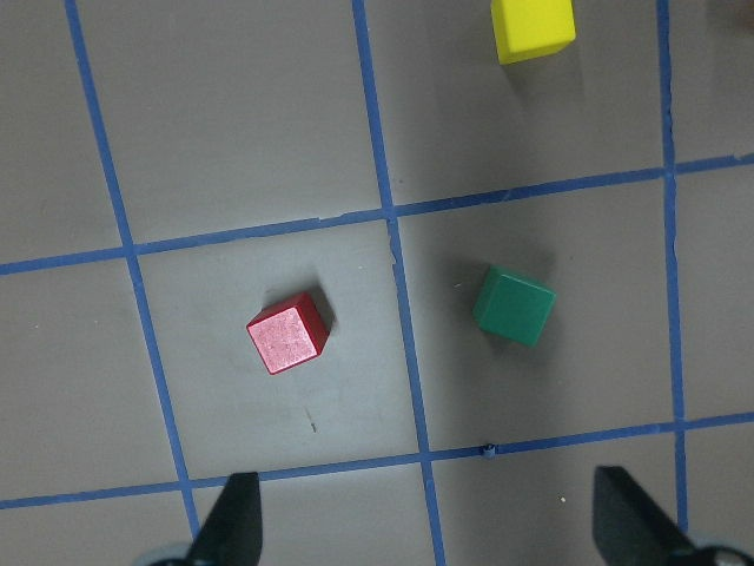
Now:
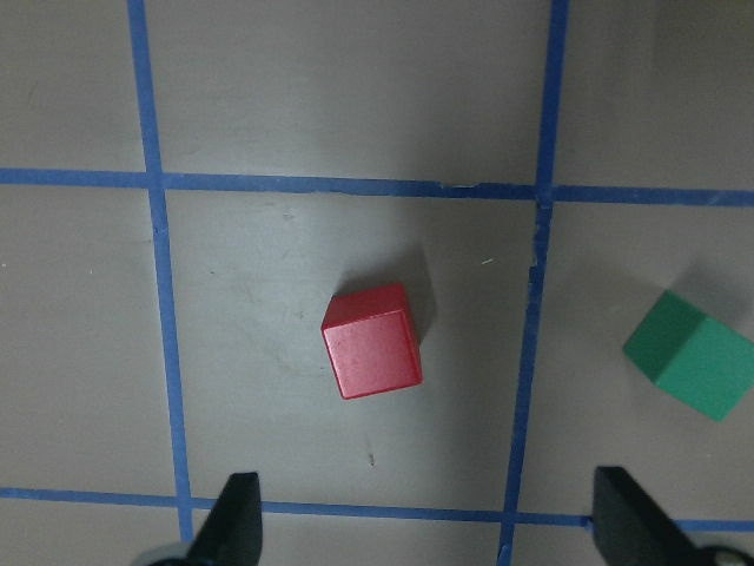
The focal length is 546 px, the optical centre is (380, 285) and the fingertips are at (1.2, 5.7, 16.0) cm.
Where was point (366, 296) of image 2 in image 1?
[281, 303]
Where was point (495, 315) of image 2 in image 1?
[376, 303]
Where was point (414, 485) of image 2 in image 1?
[349, 441]
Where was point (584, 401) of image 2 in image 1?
[455, 354]
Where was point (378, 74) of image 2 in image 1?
[262, 156]
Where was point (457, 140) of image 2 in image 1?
[322, 188]
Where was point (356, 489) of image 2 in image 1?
[308, 453]
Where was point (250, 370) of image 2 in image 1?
[214, 373]
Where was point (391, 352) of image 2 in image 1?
[296, 335]
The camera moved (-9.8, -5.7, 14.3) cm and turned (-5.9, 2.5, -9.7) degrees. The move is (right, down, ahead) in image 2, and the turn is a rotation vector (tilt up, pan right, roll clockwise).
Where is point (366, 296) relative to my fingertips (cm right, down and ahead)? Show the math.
Same point in image 1: (281, 303)
Lens distortion: small
Corrected for the turn = (281, 303) rotated by (5.9, -2.5, 9.7) degrees = (259, 228)
Parallax in x = 259 - 366 = -107 px
Pixels from centre = 259 - 380 = -121 px
Depth = (focal length * move right - pixels from centre * move ahead) / parallax = (546 * (-9.8) - (-121) * 14.3) / (-107) = (-5350.8 - (-1730.3)) / (-107) = -3620.5 / (-107) = 33.8 cm
Right of the camera = (x - centre x) * depth / focal length = (366 - 380) * 33.8 / 546 = -0.9 cm
Down from the camera = (y - centre y) * depth / focal length = (296 - 285) * 33.8 / 546 = 0.7 cm
Offset = (right, down, depth) - fingertips = (-0.9, 0.7, 33.8) - (1.2, 5.7, 16.0) = (-2.1, -5.0, 17.8) cm
Between the fingers? no
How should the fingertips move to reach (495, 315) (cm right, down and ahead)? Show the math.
Same point in image 1: (376, 303)
Lens distortion: small
Corrected for the turn = (376, 303) rotated by (5.9, -2.5, 9.7) degrees = (354, 244)
Parallax in x = 354 - 495 = -141 px
Pixels from centre = 354 - 380 = -26 px
Depth = (focal length * move right - pixels from centre * move ahead) / parallax = (546 * (-9.8) - (-26) * 14.3) / (-141) = (-5350.8 - (-371.8)) / (-141) = -4979 / (-141) = 35.3 cm
Right of the camera = (x - centre x) * depth / focal length = (495 - 380) * 35.3 / 546 = 7.4 cm
Down from the camera = (y - centre y) * depth / focal length = (315 - 285) * 35.3 / 546 = 1.9 cm
Offset = (right, down, depth) - fingertips = (7.4, 1.9, 35.3) - (1.2, 5.7, 16.0) = (6.2, -3.8, 19.3) cm
Between the fingers? no
